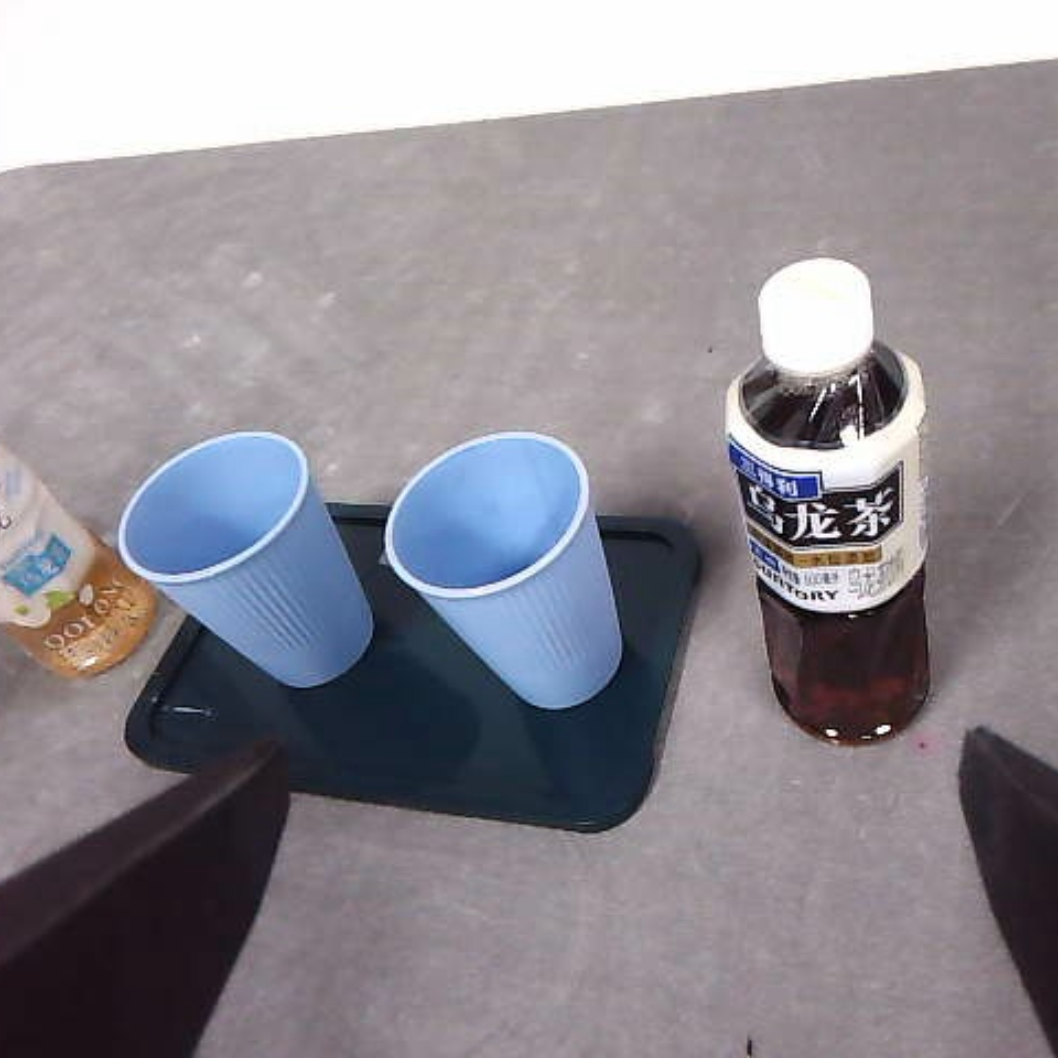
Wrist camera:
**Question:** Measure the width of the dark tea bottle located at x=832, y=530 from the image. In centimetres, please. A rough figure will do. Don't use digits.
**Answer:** Six centimetres.

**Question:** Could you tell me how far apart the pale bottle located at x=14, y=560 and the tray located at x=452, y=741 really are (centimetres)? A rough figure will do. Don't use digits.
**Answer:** Twenty-one centimetres.

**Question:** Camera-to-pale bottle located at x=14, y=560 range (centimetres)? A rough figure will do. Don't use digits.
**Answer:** Forty-five centimetres.

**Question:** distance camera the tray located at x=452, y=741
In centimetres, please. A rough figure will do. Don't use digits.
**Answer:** Forty-four centimetres.

